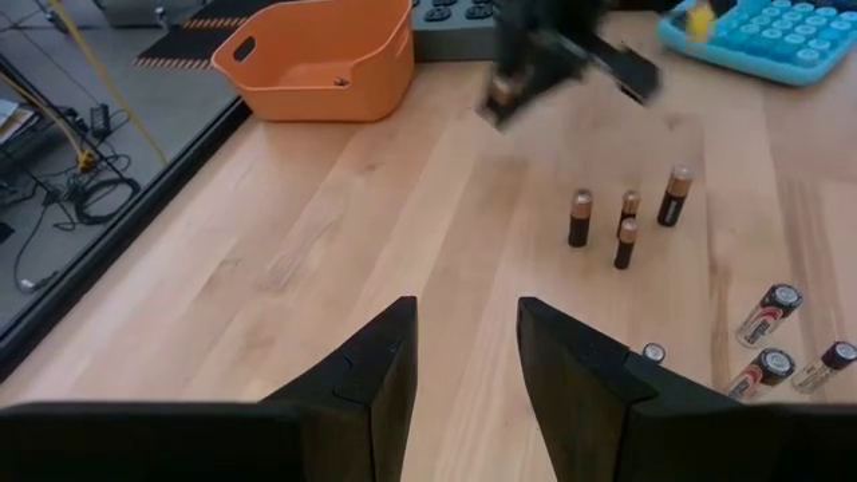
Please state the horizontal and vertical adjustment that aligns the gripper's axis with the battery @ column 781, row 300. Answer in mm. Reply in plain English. The alignment correction needed for the battery @ column 781, row 300 in the gripper frame is 169 mm right and 46 mm down.
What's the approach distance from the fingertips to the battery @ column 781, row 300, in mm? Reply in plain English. Depth-wise, along the approach, the battery @ column 781, row 300 lies in front of the fingers by 101 mm.
